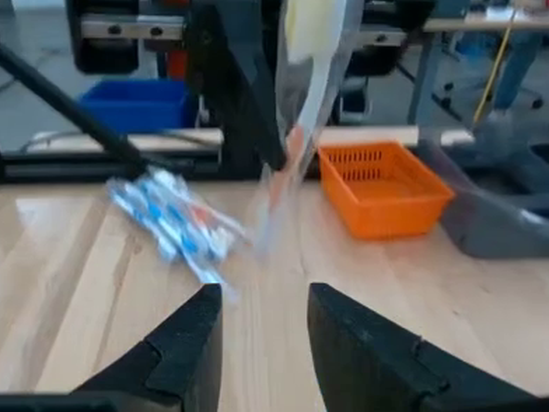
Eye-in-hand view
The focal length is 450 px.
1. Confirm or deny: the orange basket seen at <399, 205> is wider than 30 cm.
No.
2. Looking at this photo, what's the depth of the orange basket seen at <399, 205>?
48.1 cm.
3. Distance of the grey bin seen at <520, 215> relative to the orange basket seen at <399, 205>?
11.4 cm.
